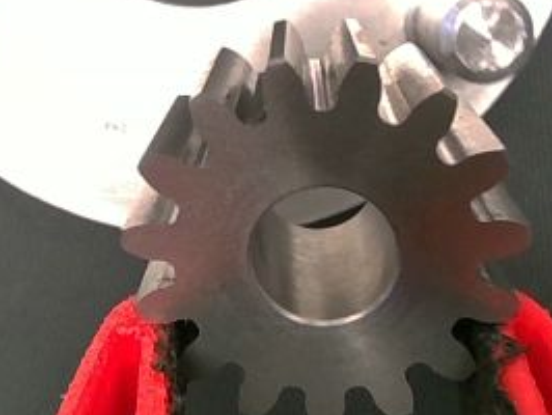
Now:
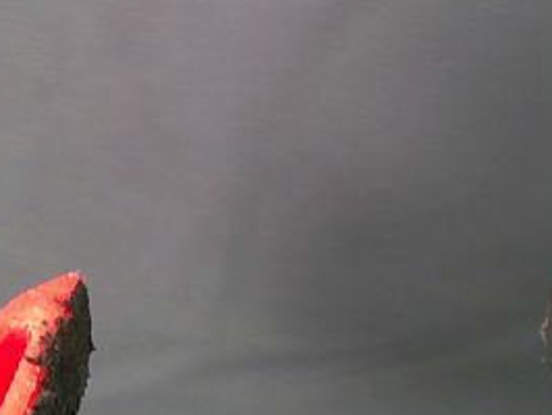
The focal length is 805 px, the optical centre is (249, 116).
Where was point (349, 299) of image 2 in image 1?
out of view
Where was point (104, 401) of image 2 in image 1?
out of view
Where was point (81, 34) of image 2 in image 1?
out of view
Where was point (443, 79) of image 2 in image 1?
out of view
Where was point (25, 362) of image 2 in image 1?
on the gripper
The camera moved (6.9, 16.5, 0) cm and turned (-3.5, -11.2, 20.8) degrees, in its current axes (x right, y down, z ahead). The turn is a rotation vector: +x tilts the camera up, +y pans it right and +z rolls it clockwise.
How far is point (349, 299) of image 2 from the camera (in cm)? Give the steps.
Same point in image 1: out of view, so can't triangulate
Depth ≈ 20.2 cm
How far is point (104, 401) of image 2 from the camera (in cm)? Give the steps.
Same point in image 1: out of view, so can't triangulate
Depth ≈ 22.1 cm
